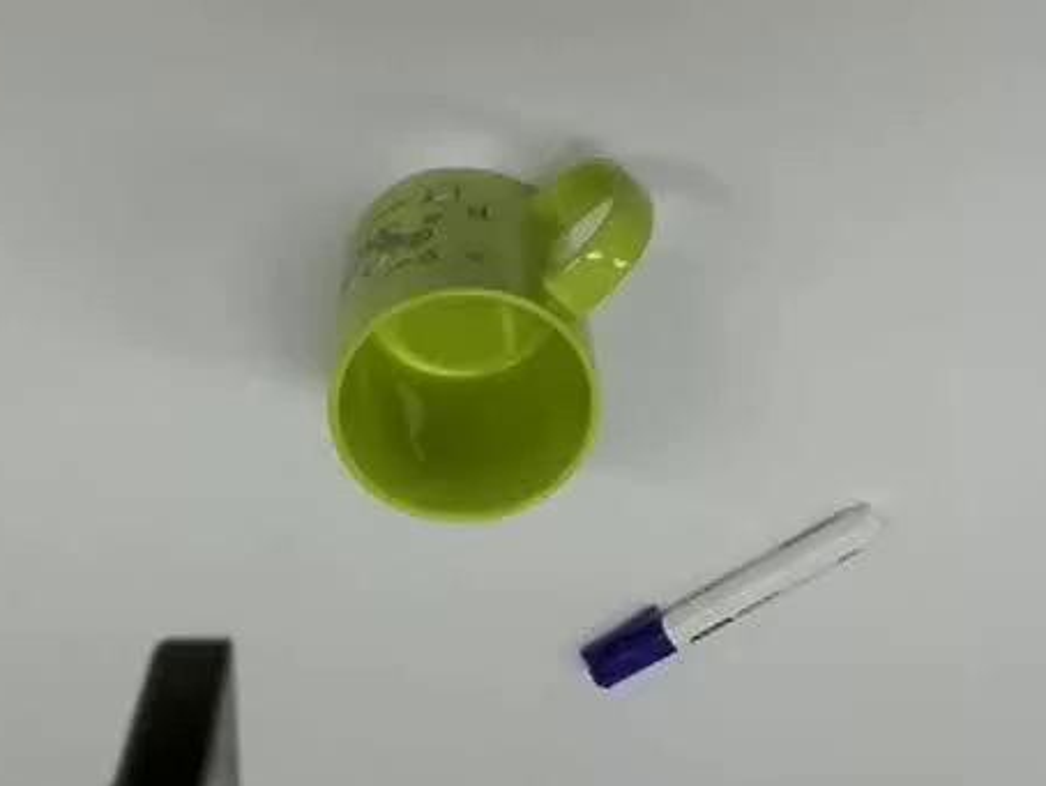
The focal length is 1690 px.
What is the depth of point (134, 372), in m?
0.642
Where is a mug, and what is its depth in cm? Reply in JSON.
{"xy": [480, 270], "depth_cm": 51.9}
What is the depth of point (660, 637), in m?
0.686
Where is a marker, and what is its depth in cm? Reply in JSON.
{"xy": [664, 628], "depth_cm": 68.5}
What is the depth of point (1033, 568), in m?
0.673
